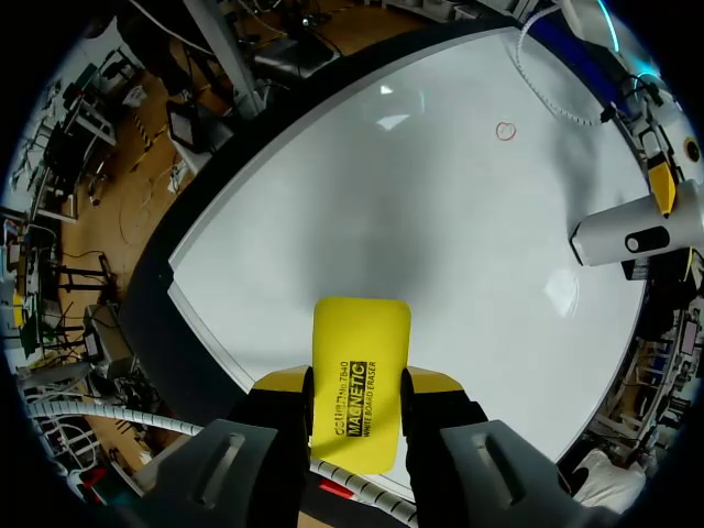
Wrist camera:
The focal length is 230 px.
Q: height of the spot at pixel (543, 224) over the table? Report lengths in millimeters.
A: 0
